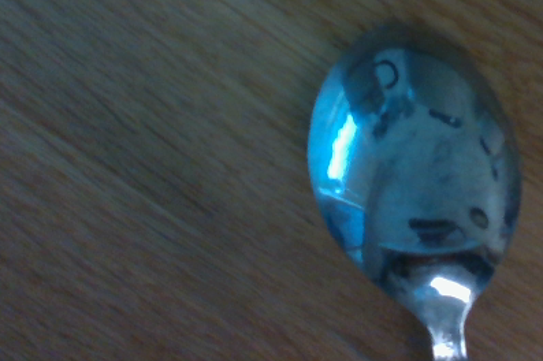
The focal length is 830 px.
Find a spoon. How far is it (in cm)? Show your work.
Position in the image: (416, 171)
Edge pixels: (355, 262), (517, 162)
Apparent size = sqrt((517 - 355)^2 + (262 - 162)^2) = 190 px
Physical size: about 3.8 cm
Depth = focal length * physical size / apparent size = 830 * 3.8 / 190 = 16.6 cm
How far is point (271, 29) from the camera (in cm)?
18.9
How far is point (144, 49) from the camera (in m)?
0.188
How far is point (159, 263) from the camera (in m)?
0.179
